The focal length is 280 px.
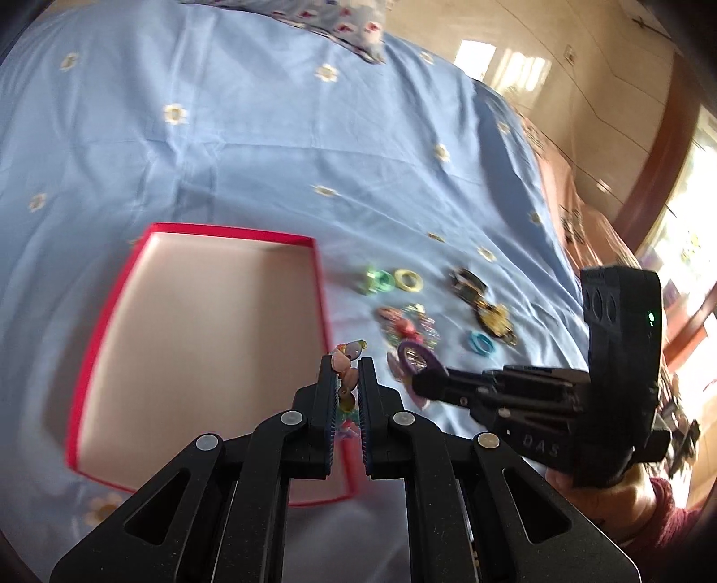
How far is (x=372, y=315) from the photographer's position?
313mm

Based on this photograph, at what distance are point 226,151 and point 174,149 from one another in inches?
3.91

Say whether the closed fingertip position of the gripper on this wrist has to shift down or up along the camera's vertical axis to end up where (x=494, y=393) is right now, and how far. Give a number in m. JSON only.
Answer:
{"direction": "down", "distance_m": 0.022}

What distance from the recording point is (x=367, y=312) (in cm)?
31.4

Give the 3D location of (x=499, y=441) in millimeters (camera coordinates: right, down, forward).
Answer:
(45, 42, 63)

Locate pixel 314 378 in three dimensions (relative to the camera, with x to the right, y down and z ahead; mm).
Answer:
(-28, 74, 238)

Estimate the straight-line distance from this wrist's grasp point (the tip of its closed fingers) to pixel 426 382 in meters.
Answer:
0.072

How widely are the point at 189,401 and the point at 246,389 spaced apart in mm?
51

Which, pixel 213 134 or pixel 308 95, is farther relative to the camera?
pixel 308 95

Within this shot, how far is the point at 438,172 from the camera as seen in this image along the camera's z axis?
1.941ft

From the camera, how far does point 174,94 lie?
0.329 meters

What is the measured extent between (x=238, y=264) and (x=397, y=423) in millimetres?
281

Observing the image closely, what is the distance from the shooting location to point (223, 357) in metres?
0.226

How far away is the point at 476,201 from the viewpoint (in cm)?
62.4

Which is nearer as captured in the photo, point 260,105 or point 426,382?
point 426,382

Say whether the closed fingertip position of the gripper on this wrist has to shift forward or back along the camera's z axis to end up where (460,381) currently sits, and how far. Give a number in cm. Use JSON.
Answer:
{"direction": "forward", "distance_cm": 2.7}

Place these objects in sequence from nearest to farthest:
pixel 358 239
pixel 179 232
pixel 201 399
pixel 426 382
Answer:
pixel 426 382
pixel 201 399
pixel 179 232
pixel 358 239

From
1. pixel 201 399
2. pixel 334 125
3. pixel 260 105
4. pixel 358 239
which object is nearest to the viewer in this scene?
pixel 201 399

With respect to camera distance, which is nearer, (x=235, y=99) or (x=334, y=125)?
(x=235, y=99)

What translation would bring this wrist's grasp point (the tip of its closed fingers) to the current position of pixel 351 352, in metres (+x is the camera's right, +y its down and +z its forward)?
(0.003, -0.006, 0.009)

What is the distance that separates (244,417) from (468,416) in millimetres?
209

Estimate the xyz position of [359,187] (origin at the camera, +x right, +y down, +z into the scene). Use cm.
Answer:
(2.5, -20.8, 50.5)

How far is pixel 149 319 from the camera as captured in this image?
222 mm

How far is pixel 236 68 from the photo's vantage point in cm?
37.1

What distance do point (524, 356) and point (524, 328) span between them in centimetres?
6.9

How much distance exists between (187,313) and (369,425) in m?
0.233

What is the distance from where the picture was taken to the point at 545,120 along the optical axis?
1273mm
